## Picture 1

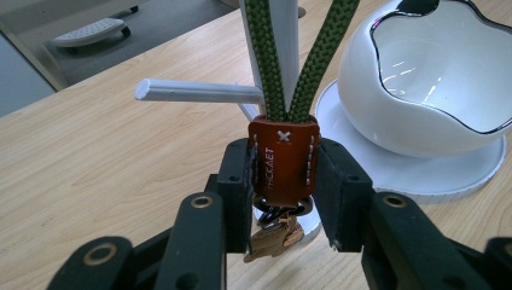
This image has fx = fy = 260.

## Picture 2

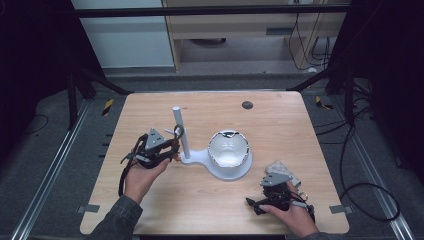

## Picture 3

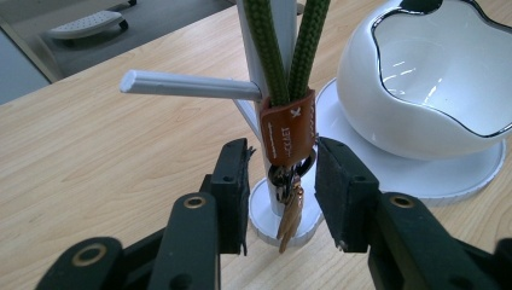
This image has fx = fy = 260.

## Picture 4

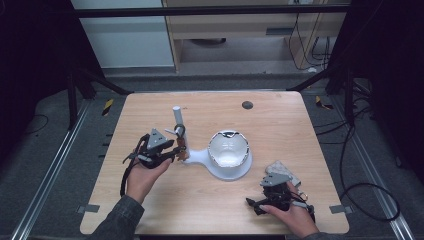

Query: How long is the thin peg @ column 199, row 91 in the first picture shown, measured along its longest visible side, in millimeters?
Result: I'd guess 40 mm.
